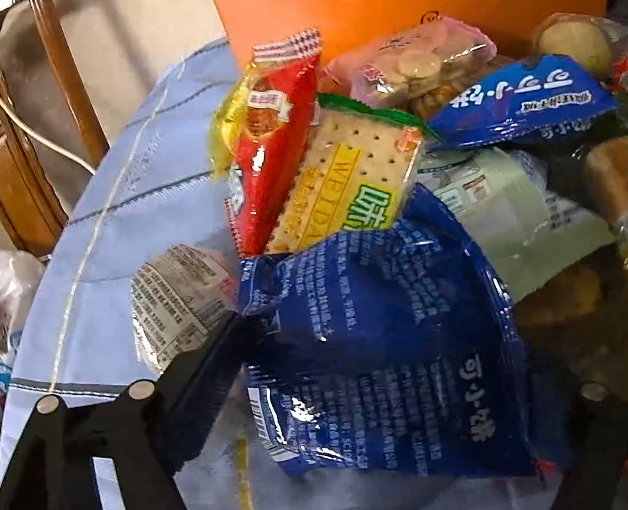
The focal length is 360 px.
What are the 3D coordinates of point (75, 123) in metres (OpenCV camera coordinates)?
(-0.336, -0.167, 0.395)

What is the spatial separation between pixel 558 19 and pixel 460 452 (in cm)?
27.6

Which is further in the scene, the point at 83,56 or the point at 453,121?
the point at 83,56

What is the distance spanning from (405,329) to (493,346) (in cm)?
2.4

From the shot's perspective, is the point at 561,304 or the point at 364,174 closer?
the point at 561,304

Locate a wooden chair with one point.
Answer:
[3,84]

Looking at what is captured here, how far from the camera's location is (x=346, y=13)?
223 mm

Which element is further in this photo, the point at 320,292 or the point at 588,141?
the point at 588,141

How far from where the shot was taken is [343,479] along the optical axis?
11.8cm

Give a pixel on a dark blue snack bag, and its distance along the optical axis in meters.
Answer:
(385, 355), 0.091 meters

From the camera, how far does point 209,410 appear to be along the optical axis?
0.273 ft

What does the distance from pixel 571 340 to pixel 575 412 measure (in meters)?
0.058

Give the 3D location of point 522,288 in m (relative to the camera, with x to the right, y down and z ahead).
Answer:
(0.072, 0.013, 0.111)

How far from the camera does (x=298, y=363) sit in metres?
0.099

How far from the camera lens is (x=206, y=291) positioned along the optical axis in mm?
146

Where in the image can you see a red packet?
(267, 149)

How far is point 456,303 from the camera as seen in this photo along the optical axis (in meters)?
0.088

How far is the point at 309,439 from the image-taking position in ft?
0.316

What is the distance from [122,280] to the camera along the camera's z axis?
223mm

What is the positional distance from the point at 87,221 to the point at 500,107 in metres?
0.332

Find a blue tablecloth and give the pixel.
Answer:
(126, 202)
